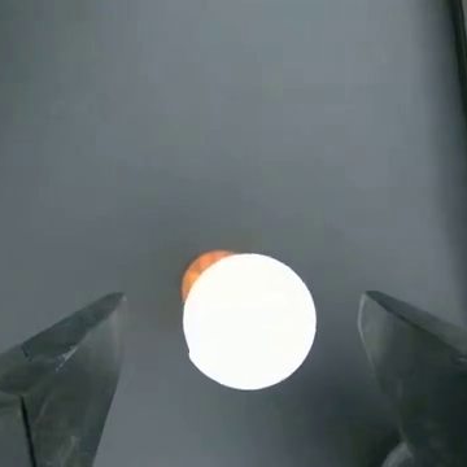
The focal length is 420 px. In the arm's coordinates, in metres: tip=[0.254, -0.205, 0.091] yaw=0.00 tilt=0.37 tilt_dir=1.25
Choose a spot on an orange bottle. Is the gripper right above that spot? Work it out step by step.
Orange bottle: at (248, 319)
Spot straight below the gripper: (223, 290)
Offset right in the image ≈ 0.008 m
Offset up in the image ≈ -0.009 m
Image right, in the arm's axes = (cos(yaw), sin(yaw)) = (cos(0.00), sin(0.00)) = (1.000, 0.000)
Image up, in the arm's axes = (-sin(yaw), cos(yaw)) = (0.000, 1.000)
Move = offset right × image right + offset up × image up = 0.008 × (1.000, 0.000) + (-0.009) × (0.000, 1.000) = (0.008, -0.009) m
New position = tip + move = (0.254, -0.205) + (0.008, -0.009) = (0.262, -0.214) m
Distance to move = √(0.008² + (-0.009)²) = 0.012 m
Lined up (within 0.02 m)? 0.012 < 0.02, so yes
